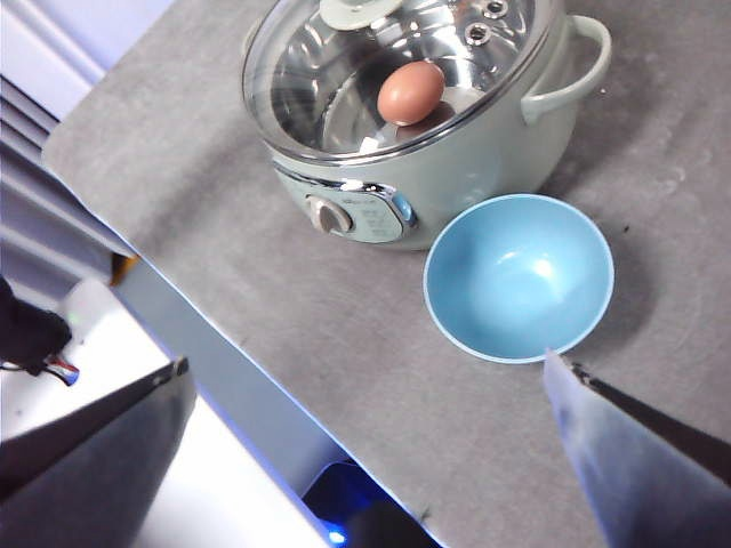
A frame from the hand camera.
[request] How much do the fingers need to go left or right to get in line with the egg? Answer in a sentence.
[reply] My estimate is 29 millimetres right.
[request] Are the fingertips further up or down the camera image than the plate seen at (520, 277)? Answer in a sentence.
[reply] The fingertips are further down in the camera image.
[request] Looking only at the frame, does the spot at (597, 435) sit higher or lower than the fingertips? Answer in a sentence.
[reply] In the frame, the spot at (597, 435) appears lower than the fingertips.
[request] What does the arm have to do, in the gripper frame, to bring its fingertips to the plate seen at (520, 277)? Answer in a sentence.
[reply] Shift 110 millimetres right, 72 millimetres down and 244 millimetres forward.
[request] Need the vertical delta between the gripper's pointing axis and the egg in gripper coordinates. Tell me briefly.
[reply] Looks like 57 millimetres up.
